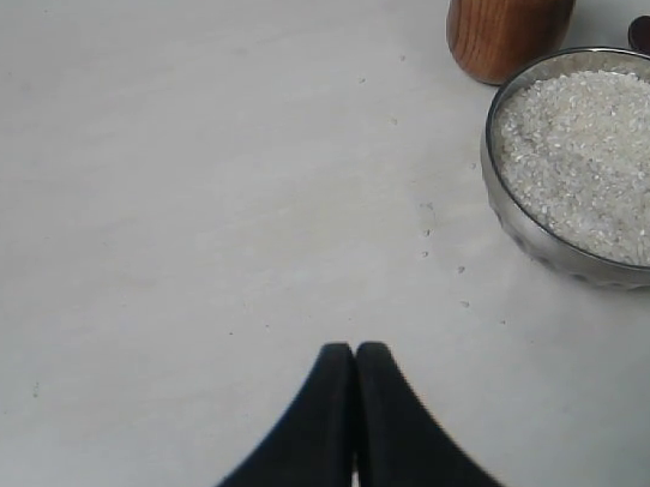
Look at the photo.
From this vantage point, how far off is point column 97, row 70?
(a) 19.7 centimeters (b) 9.4 centimeters (c) 41.3 centimeters (d) 4.5 centimeters
Answer:
c
Determine whether point column 88, row 416 is located at a distance greater than 60 centimeters from the camera.
(a) No (b) Yes
Answer:
a
What depth would a depth sensor at the camera report for point column 251, row 386?
(a) 30.8 centimeters (b) 53.7 centimeters
Answer:
a
